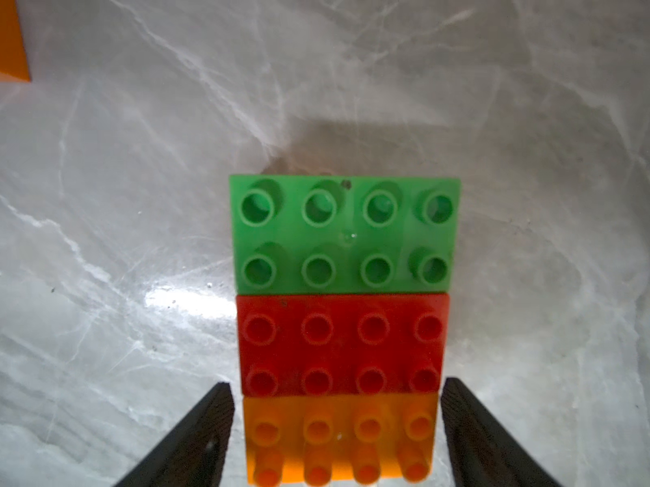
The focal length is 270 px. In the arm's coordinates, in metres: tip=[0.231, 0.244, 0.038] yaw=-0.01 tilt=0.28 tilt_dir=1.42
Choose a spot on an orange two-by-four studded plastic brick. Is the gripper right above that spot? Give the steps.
Orange two-by-four studded plastic brick: pixel (339, 439)
Where the gripper would land: (331, 398)
Gap right in the image ≈ 0.002 m
Gap up in the image ≈ -0.006 m
Image right, in the arm's axes = (cos(yaw), sin(yaw)) = (cos(-0.01), sin(-0.01)) = (1.000, -0.010)
Image up, in the arm's axes = (-sin(yaw), cos(yaw)) = (0.010, 1.000)
Move = gap right × image right + gap up × image up = 0.002 × (1.000, -0.010) + (-0.006) × (0.010, 1.000) = (0.002, -0.006) m
Target = tip + move = (0.231, 0.244) + (0.002, -0.006) = (0.233, 0.238) m
Distance to move = √(0.002² + (-0.006)²) = 0.006 m
Lined up (within 0.02 m)? 0.006 < 0.02, so yes
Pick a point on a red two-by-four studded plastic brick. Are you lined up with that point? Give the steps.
Red two-by-four studded plastic brick: pixel (341, 345)
Where the gripper would land: (331, 398)
Gap right in the image ≈ 0.003 m
Gap up in the image ≈ 0.025 m
Image right, in the arm's axes = (cos(yaw), sin(yaw)) = (cos(-0.01), sin(-0.01)) = (1.000, -0.010)
Image up, in the arm's axes = (-sin(yaw), cos(yaw)) = (0.010, 1.000)
Move = gap right × image right + gap up × image up = 0.003 × (1.000, -0.010) + 0.025 × (0.010, 1.000) = (0.003, 0.025) m
Target = tip + move = (0.231, 0.244) + (0.003, 0.025) = (0.234, 0.269) m
Distance to move = √(0.003² + 0.025²) = 0.025 m
Lined up (within 0.02 m)? 0.025 ≥ 0.02, so no
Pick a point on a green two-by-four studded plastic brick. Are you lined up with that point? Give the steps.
Green two-by-four studded plastic brick: pixel (345, 234)
Where the gripper would land: (331, 398)
Gap right in the image ≈ 0.002 m
Gap up in the image ≈ 0.056 m
Image right, in the arm's axes = (cos(yaw), sin(yaw)) = (cos(-0.01), sin(-0.01)) = (1.000, -0.010)
Image up, in the arm's axes = (-sin(yaw), cos(yaw)) = (0.010, 1.000)
Move = gap right × image right + gap up × image up = 0.002 × (1.000, -0.010) + 0.056 × (0.010, 1.000) = (0.003, 0.056) m
Target = tip + move = (0.231, 0.244) + (0.003, 0.056) = (0.234, 0.300) m
Distance to move = √(0.003² + 0.056²) = 0.056 m
Lined up (within 0.02 m)? 0.056 ≥ 0.02, so no
